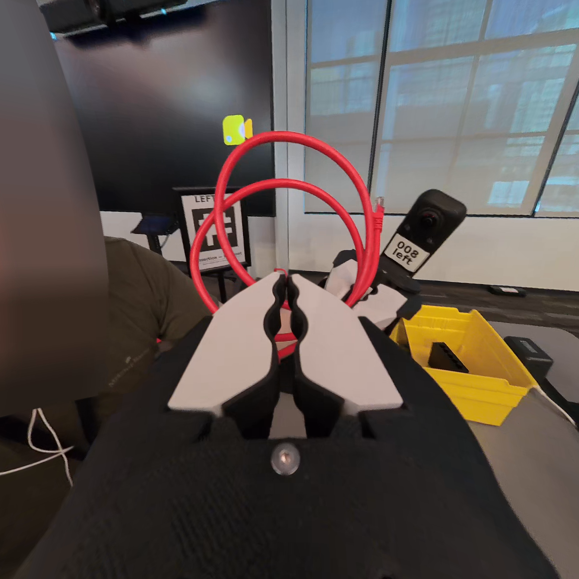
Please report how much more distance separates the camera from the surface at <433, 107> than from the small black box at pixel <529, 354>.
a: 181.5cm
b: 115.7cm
a
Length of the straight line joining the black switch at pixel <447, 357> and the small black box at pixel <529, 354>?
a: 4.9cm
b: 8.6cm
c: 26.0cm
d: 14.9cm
d
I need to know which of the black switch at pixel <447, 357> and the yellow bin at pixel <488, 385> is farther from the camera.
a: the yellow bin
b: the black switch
b
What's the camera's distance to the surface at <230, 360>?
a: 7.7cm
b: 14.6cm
a
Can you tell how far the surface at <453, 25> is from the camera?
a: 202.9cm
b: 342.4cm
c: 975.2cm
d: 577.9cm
a
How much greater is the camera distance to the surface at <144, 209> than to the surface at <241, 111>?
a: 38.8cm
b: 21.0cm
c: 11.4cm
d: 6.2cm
a
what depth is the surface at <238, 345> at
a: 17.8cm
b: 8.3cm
b
